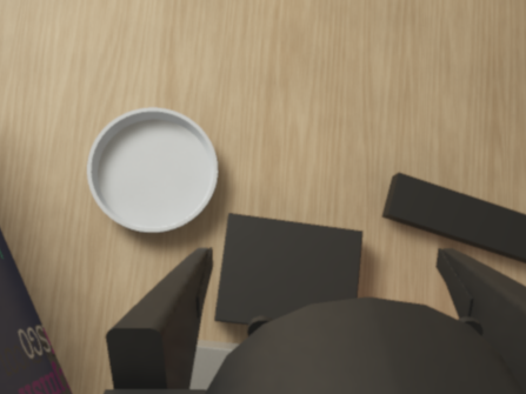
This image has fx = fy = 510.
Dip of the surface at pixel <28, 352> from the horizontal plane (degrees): 90
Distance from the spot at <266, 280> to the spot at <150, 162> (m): 0.076
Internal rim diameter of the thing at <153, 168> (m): 0.054
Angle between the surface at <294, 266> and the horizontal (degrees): 0
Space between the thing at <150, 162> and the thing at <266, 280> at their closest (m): 0.011
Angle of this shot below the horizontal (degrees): 78
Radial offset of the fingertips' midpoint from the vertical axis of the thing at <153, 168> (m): 0.074
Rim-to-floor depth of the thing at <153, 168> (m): 0.007
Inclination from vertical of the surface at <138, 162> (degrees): 90
